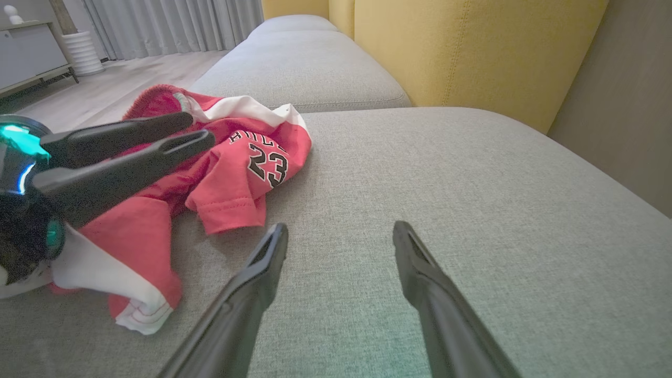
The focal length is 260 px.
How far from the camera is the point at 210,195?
15.9 cm

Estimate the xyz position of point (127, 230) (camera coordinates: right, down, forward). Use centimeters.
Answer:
(-11.9, 1.2, 14.4)

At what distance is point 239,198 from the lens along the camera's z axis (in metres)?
0.16

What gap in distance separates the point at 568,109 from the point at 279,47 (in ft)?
2.90

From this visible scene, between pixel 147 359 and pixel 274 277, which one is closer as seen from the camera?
pixel 274 277

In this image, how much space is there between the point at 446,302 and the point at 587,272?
171 millimetres

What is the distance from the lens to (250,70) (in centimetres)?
67.1

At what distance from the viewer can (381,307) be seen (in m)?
0.15

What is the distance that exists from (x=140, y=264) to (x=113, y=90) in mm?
2592

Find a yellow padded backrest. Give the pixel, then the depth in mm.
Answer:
(472,46), 472 mm

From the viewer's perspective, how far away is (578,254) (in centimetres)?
17.9

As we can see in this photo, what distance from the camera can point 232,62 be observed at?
0.78m

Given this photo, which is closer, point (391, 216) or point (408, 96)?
point (391, 216)

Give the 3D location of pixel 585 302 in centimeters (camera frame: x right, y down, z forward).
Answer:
(15.4, 5.7, 15.3)

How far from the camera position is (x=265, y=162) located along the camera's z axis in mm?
189

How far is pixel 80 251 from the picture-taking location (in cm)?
12.3

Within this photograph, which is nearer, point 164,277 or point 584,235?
point 164,277

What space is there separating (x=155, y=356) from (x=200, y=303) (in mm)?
32
